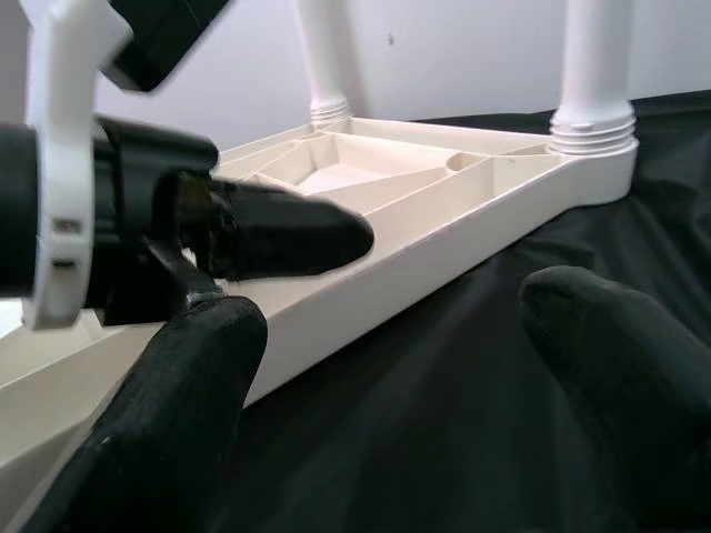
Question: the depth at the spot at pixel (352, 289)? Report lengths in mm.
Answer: 209 millimeters

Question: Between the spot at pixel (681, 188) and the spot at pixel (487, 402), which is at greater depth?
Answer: the spot at pixel (681, 188)

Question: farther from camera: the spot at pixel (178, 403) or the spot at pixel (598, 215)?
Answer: the spot at pixel (598, 215)

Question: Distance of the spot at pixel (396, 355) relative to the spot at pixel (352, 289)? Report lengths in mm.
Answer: 38 millimeters

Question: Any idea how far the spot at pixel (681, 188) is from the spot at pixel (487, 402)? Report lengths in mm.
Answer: 231 millimeters

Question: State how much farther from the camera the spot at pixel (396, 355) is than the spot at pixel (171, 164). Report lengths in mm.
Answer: 78 millimeters

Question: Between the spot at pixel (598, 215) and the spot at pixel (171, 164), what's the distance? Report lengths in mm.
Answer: 266 millimeters

